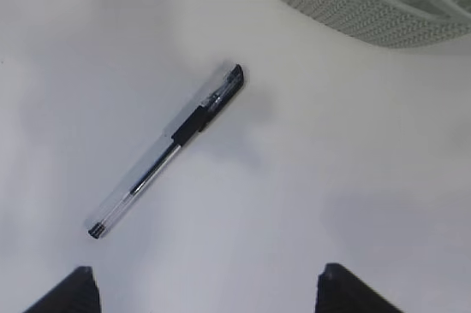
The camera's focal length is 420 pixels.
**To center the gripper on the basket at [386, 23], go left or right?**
right

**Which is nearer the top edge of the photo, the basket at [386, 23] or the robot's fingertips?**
the basket at [386, 23]

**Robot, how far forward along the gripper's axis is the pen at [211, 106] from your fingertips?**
roughly 17.9 cm

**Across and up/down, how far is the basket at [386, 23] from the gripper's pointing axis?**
11.0 cm to the right and 5.9 cm up

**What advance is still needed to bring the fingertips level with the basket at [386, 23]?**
roughly 16.5 cm

